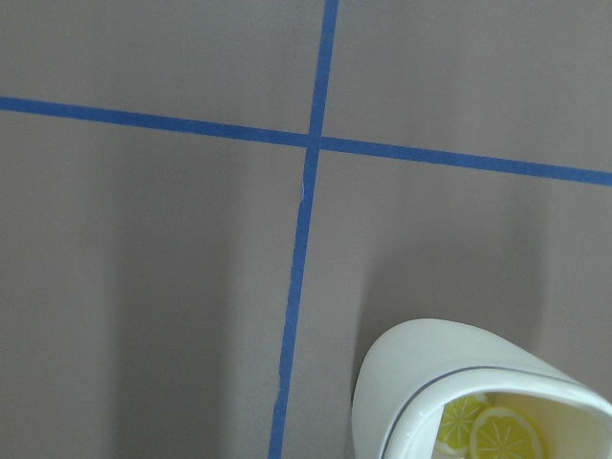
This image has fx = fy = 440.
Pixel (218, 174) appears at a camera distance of 33.9 cm.
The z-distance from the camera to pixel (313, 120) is 33.8 cm.
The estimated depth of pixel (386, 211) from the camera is 34.4 cm.
